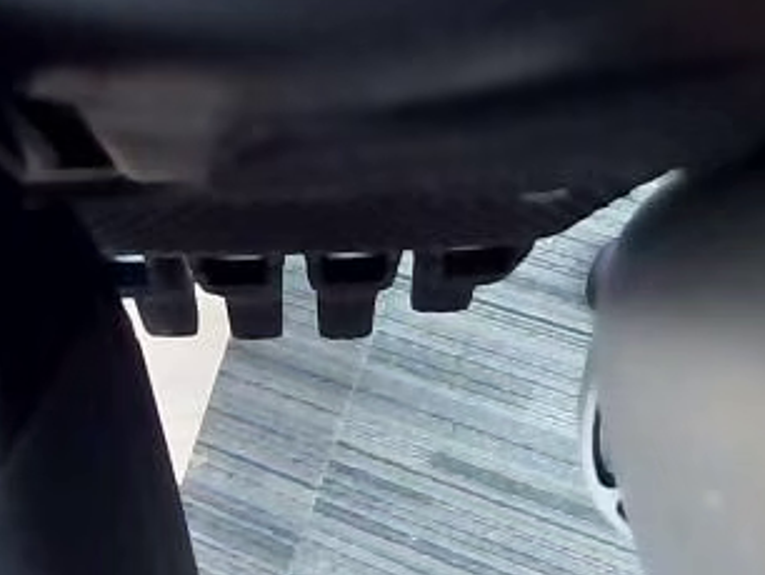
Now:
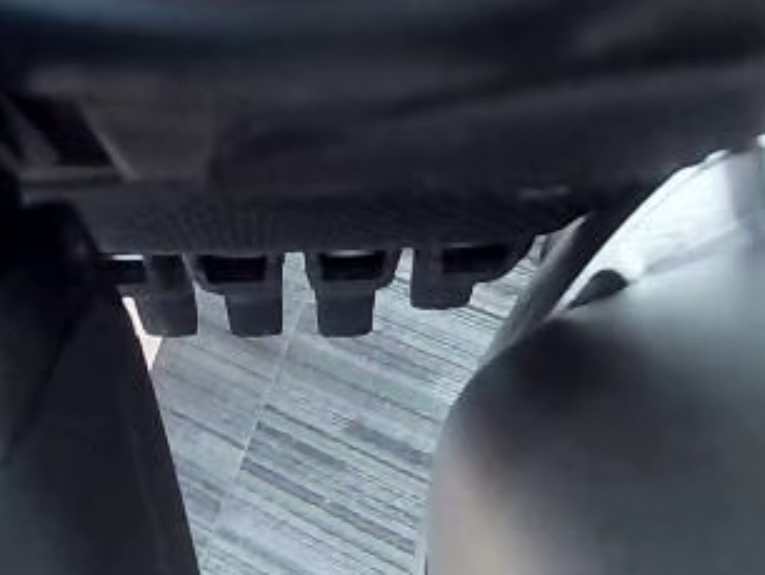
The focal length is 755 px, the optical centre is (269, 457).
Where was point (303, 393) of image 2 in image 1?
[379, 427]
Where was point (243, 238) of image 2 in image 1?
on the gripper
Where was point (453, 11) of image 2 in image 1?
on the gripper
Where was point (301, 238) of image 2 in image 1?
on the gripper
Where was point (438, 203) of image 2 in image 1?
on the gripper
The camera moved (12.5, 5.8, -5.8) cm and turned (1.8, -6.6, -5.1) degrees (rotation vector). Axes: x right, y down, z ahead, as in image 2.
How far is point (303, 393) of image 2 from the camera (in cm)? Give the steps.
Match in image 1: (379, 427)
Lens distortion: small
Corrected for the turn = (379, 427) rotated by (-1.8, 6.6, 5.1) degrees = (471, 464)
Shift in x = 471 - 303 = 168 px
Pixels from centre = 471 - 269 = 202 px
Depth = (focal length * move right - pixels from centre * move ahead) / shift = (755 * 12.5 - 202 * (-5.8)) / 168 = (9437.5 - (-1171.6)) / 168 = 10609.1 / 168 = 63.1 cm
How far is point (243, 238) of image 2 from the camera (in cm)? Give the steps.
Match in image 1: it moves with the camera, so can't triangulate
Estimated depth ~ 7.5 cm
